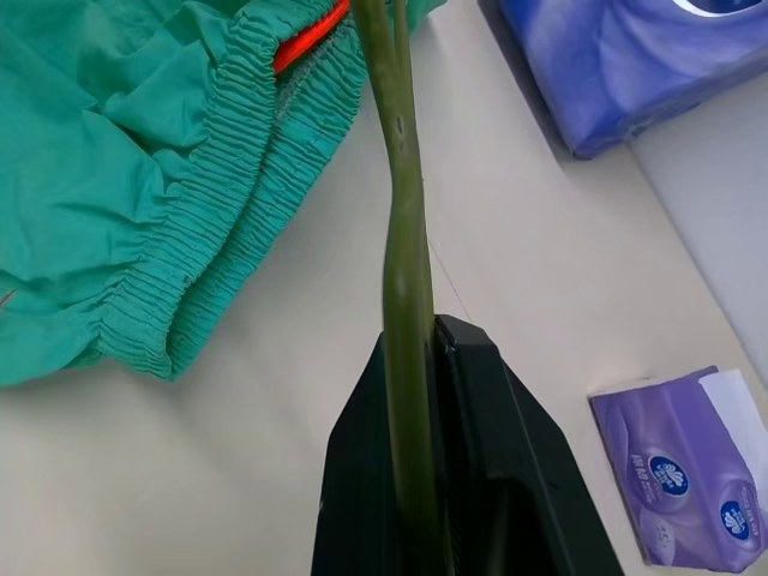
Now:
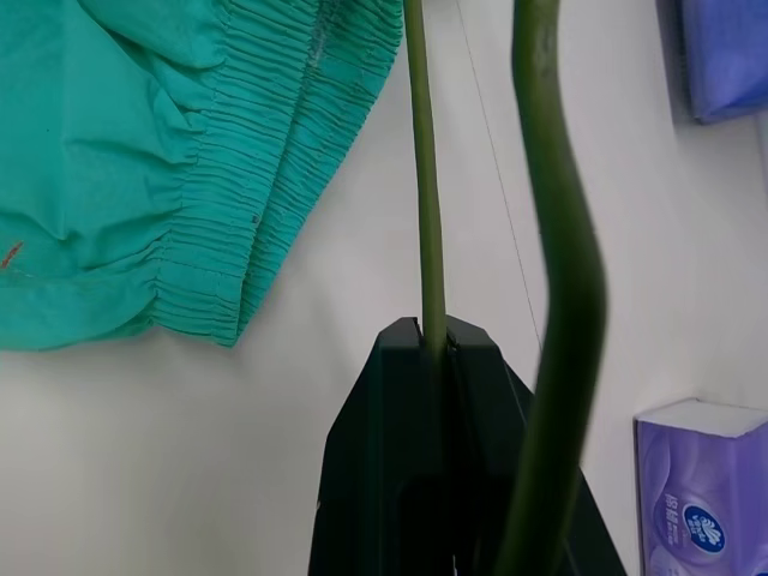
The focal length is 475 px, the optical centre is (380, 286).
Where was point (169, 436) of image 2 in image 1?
[169, 387]
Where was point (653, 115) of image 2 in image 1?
[535, 156]
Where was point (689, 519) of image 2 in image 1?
[655, 470]
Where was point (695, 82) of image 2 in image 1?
[559, 126]
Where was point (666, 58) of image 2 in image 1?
[535, 115]
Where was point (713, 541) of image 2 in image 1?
[679, 483]
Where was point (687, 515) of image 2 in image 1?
[652, 468]
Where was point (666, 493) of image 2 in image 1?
[631, 454]
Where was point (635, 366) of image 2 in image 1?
[575, 351]
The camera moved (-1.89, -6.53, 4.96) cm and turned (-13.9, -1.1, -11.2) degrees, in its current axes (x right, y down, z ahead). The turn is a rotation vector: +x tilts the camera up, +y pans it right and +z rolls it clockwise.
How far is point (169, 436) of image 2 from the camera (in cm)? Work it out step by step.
In image 1: (169, 387)
Lens distortion: small
Without the rotation = (169, 387) rotated by (13.9, 1.1, 11.2) degrees = (178, 230)
Shift in y = 230 - 436 = -206 px
Pixels from centre = 230 - 286 = -56 px
Depth = (focal length × move down - pixels from centre × move ahead) / shift = (475 × (-6.53) - (-56) × 4.96) / (-206) = (-3101.75 - (-277.76)) / (-206) = -2823.99 / (-206) = 13.7 cm
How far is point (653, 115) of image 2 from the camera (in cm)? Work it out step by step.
In image 1: (535, 156)
Lens distortion: small
Without the rotation = (535, 156) rotated by (13.9, 1.1, 11.2) degrees = (597, 59)
Shift in x = 597 - 653 = -56 px
Pixels from centre = 597 - 380 = 217 px
Depth = (focal length × move right - pixels from centre × move ahead) / shift = (475 × (-1.89) - 217 × 4.96) / (-56) = (-897.75 - 1076.32) / (-56) = -1974.07 / (-56) = 35.3 cm
